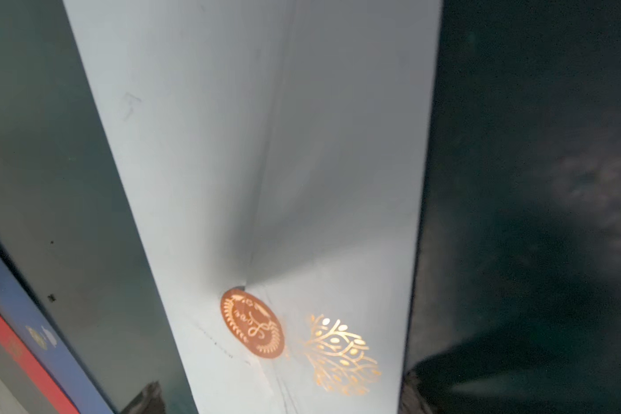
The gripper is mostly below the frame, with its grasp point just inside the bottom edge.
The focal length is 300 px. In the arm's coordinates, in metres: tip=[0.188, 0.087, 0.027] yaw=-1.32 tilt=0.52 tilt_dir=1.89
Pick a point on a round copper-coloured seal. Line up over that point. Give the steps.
Round copper-coloured seal: pixel (251, 321)
Going straight down, the gripper lands at: (303, 355)
Error right in the picture ≈ -0.023 m
Error up in the picture ≈ 0.005 m
Picture right, in the arm's axes = (cos(yaw), sin(yaw)) = (cos(-1.32), sin(-1.32)) = (0.248, -0.969)
Picture up, in the arm's axes = (-sin(yaw), cos(yaw)) = (0.969, 0.248)
Move = error right × picture right + error up × picture up = -0.023 × (0.248, -0.969) + 0.005 × (0.969, 0.248) = (-0.001, 0.024) m
New position = tip + move = (0.188, 0.087) + (-0.001, 0.024) = (0.187, 0.111) m
Distance to move = √((-0.001)² + 0.024²) = 0.024 m
Already lined up (within 0.02 m)? 0.024 ≥ 0.02, so no
